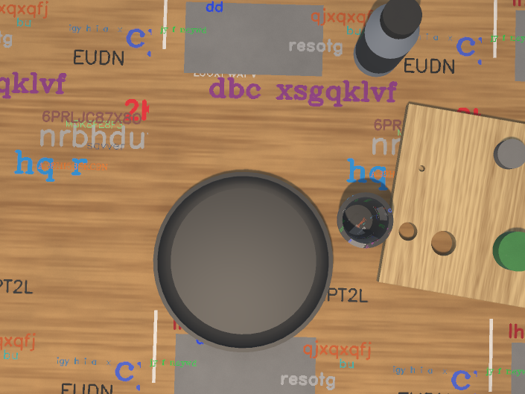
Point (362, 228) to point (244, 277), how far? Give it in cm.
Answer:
11.8 centimeters.
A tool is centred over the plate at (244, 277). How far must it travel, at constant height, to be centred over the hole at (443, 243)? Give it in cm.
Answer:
18.4 centimeters.
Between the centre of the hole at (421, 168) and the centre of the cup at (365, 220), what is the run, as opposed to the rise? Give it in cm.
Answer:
7.5 centimeters.
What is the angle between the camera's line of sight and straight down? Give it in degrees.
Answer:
2°.
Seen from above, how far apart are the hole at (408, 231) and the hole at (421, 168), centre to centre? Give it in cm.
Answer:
5.9 centimeters.
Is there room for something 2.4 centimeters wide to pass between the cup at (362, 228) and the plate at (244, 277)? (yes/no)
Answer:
No.
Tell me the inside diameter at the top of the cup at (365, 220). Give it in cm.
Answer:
3.9 centimeters.
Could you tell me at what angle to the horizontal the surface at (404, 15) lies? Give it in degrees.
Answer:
0°.
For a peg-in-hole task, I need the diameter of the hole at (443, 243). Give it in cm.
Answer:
2.3 centimeters.
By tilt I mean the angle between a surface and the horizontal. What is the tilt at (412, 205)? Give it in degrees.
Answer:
0°.
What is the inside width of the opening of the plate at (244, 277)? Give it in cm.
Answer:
15.7 centimeters.
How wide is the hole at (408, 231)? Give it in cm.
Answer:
1.7 centimeters.
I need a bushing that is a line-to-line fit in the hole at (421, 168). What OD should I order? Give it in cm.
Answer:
0.6 centimeters.
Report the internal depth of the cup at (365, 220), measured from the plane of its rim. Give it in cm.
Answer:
4.9 centimeters.
